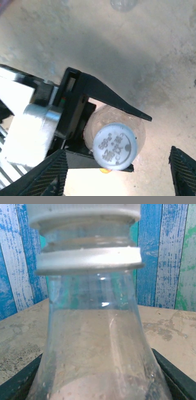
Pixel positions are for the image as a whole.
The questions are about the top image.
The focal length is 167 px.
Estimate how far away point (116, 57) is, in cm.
38.2
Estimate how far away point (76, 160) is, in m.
0.168
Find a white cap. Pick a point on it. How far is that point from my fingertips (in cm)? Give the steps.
Where the fingertips would meet: pixel (117, 157), depth: about 9.6 cm
White cap: pixel (114, 145), depth: about 10.6 cm
Ahead = object depth - fingertip depth = 10.6 - 9.6 = 1.0 cm
Right of the fingertips: about -0.2 cm
Down from the fingertips: about -0.4 cm
Distance = sqrt(ahead^2 + right^2 + down^2) = sqrt(1.0^2 + (-0.2)^2 + (-0.4)^2) = 1.1 cm
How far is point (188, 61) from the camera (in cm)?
36.9
